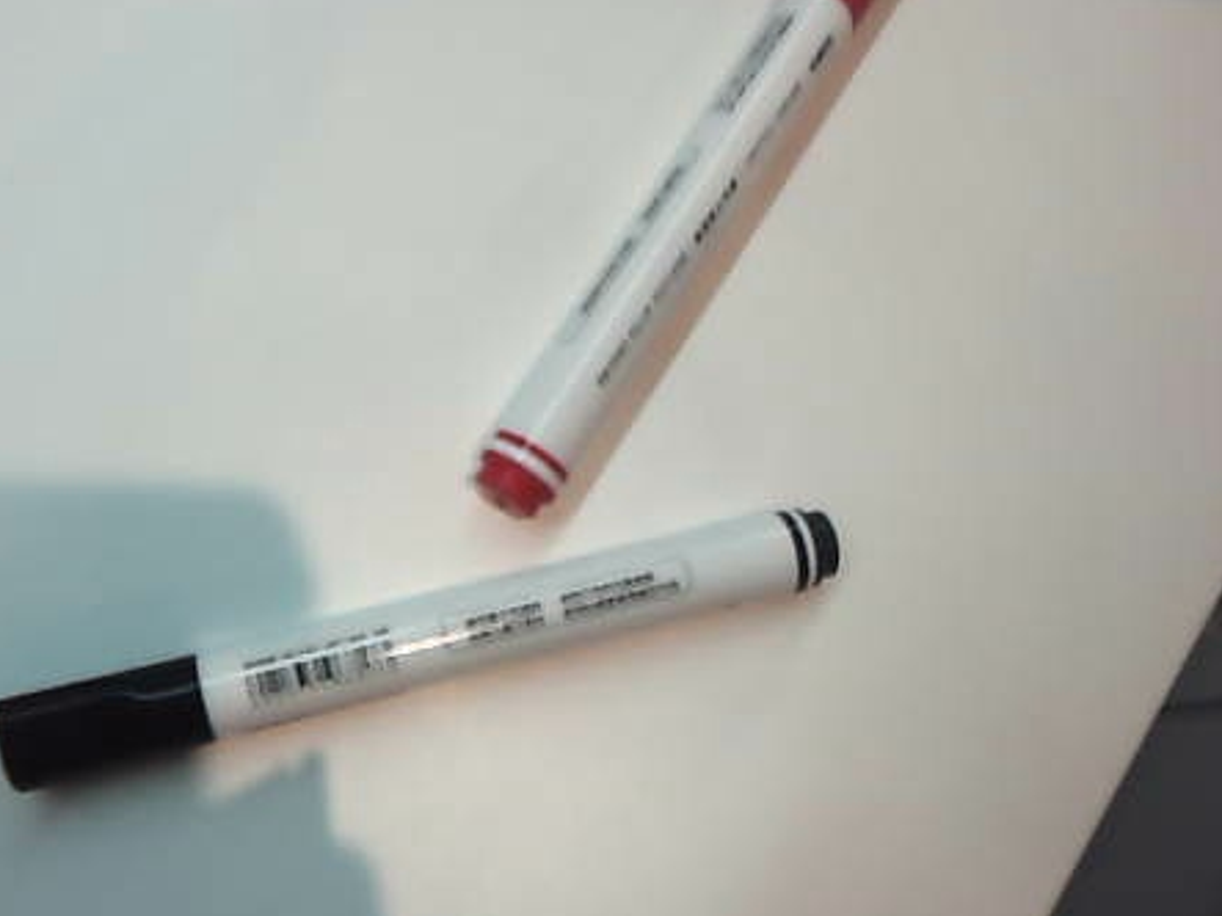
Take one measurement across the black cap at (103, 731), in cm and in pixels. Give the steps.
Physical size ≈ 1.3 cm
Edge pixels: (90, 680), (111, 762)
Size in the image = √((111 - 90)² + (762 - 680)²) = 85 px
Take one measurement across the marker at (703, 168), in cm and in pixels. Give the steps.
Physical size ≈ 1.4 cm
Edge pixels: (680, 154), (742, 194)
Size in the image = √((742 - 680)² + (194 - 154)²) = 74 px
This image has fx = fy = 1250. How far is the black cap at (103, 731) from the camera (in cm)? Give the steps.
Depth = focal length · physical size / size in the image = 1250 · 1.3 / 85 = 19.1 cm
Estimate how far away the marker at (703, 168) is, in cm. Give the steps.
Depth = focal length · physical size / size in the image = 1250 · 1.4 / 74 = 23.6 cm
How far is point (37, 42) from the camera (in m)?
0.22
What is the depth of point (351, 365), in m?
0.22
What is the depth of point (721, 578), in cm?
22.0
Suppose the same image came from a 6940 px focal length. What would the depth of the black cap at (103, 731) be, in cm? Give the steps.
Depth = focal length · physical size / size in the image = 6940 · 1.3 / 85 = 106.1 cm
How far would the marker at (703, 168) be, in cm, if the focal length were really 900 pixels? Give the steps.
Depth = focal length · physical size / size in the image = 900 · 1.4 / 74 = 17.0 cm
